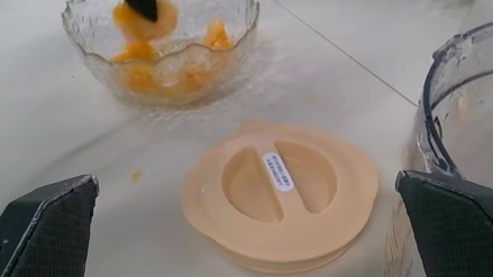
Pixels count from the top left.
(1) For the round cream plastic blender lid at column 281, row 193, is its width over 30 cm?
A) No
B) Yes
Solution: A)
